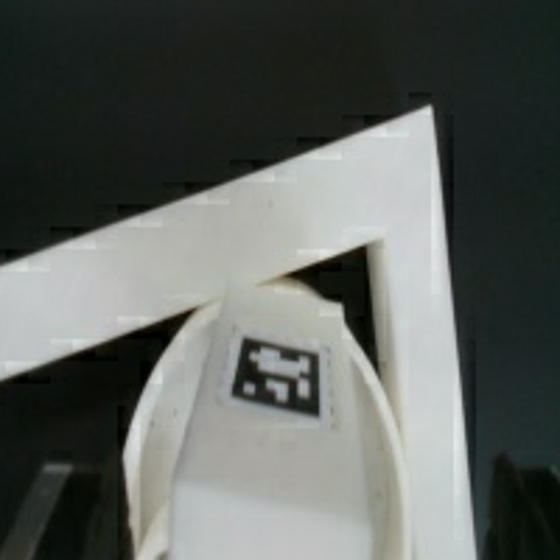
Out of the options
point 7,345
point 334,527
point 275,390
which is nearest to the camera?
point 334,527

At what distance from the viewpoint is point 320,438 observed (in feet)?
0.29

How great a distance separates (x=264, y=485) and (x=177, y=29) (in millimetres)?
119

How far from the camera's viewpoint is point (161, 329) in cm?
17.4

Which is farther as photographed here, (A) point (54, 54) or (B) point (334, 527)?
(A) point (54, 54)

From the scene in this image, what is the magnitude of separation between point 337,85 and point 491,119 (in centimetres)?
6.0

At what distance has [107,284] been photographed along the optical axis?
142mm

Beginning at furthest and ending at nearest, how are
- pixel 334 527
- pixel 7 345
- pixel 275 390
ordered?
pixel 7 345 → pixel 275 390 → pixel 334 527

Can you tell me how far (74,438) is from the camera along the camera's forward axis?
17.7 centimetres

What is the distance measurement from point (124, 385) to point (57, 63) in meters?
0.07

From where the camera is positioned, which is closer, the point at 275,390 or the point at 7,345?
the point at 275,390

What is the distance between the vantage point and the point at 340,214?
0.469 ft

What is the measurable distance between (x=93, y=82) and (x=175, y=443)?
0.271 ft

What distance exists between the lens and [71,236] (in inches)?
6.71

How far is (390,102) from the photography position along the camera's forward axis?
16.9cm

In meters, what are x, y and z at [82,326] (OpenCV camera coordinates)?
(-0.063, 0.008, 0.143)

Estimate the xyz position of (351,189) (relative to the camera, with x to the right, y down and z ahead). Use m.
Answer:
(0.023, -0.017, 0.143)

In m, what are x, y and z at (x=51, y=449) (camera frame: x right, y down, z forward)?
(-0.091, 0.038, 0.177)

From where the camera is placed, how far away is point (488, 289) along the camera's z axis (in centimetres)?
17.5

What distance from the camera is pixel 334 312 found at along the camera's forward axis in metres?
0.13

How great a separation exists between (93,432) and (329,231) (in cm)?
10.5

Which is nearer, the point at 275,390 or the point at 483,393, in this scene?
the point at 275,390

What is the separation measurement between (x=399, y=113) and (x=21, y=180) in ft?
0.48
